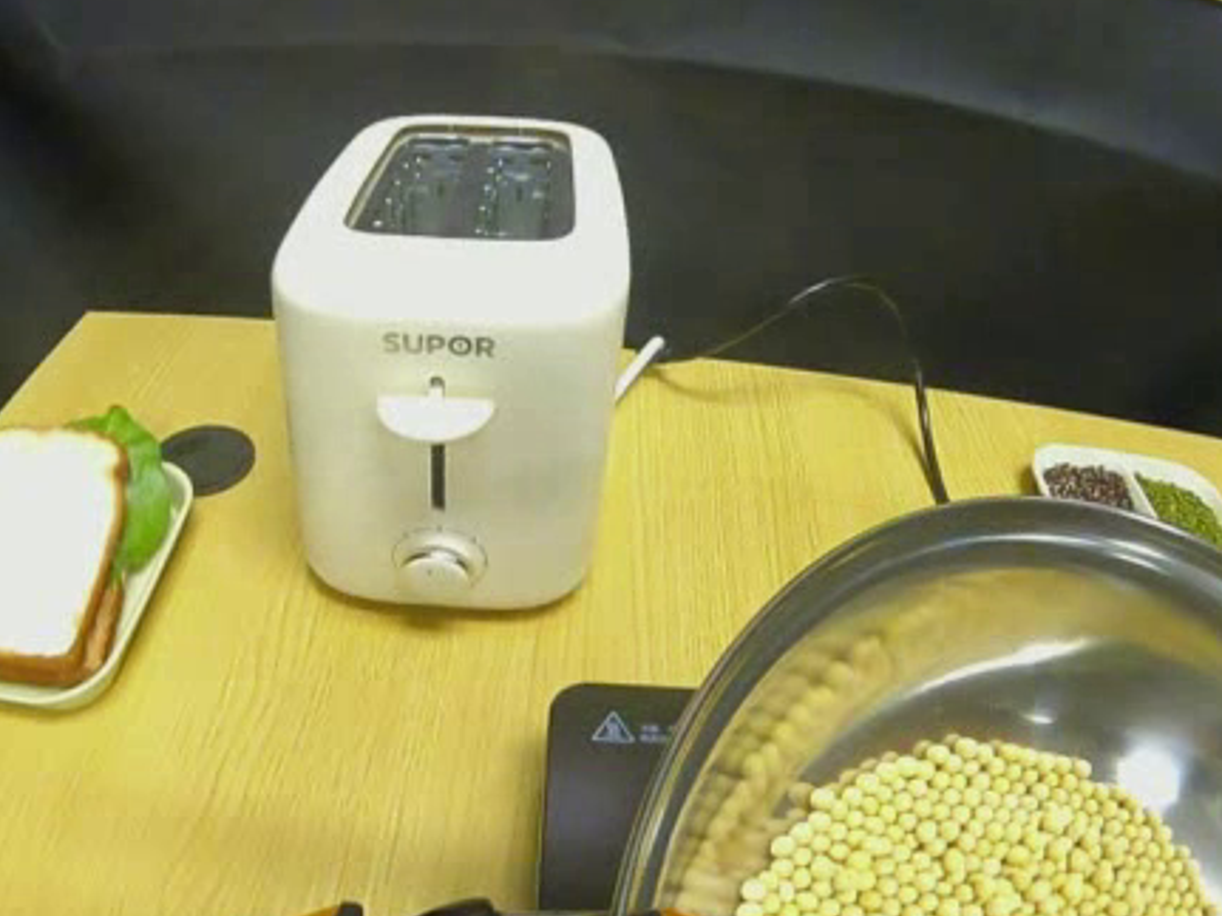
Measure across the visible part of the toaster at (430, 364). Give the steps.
Real span ~ 10.7 cm
Edges: (279, 364), (622, 364)
Apparent span = 622 - 279 = 343 px
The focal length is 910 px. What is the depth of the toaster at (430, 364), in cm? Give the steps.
Distance = focal length * real span / apparent span = 910 * 10.7 / 343 = 28.4 cm
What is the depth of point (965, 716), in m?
0.23
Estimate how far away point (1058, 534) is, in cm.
21.5
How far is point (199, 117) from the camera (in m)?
0.47
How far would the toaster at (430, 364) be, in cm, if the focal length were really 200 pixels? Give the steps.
Distance = focal length * real span / apparent span = 200 * 10.7 / 343 = 6.2 cm
